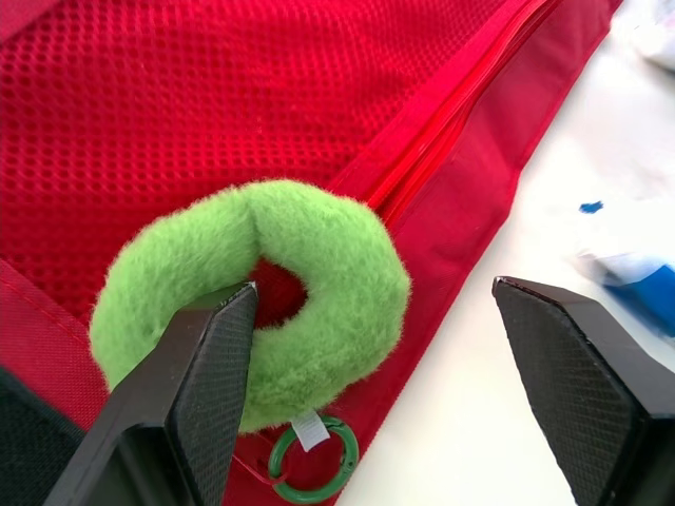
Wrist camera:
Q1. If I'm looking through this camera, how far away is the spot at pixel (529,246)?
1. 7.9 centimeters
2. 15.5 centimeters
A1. 2.

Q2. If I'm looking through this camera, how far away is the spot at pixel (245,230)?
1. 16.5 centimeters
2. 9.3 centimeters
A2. 2.

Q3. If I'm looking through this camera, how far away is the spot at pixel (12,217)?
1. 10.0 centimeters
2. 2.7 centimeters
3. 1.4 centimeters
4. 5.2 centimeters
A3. 1.

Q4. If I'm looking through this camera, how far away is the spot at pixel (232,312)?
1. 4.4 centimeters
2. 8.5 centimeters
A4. 2.

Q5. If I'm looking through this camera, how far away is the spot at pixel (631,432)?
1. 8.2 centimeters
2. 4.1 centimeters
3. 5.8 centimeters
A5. 3.

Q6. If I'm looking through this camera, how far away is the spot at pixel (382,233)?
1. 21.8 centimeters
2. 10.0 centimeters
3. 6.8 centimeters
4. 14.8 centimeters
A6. 2.

